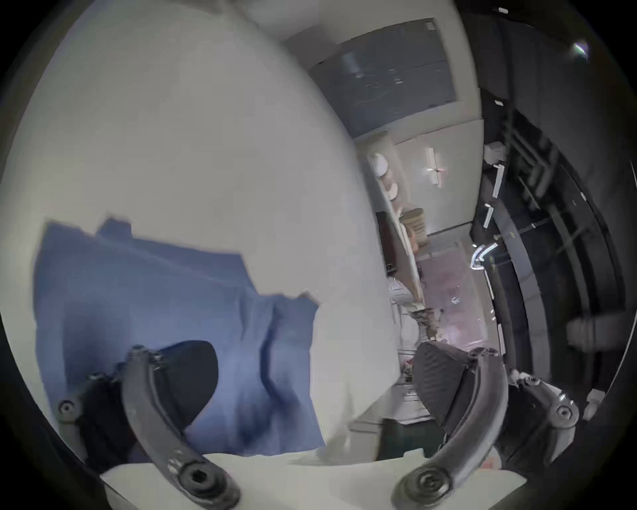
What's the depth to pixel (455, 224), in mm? It's roughly 4726 mm from the lens.
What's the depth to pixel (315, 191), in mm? It's roughly 399 mm from the lens.
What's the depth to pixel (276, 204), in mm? It's roughly 265 mm from the lens.
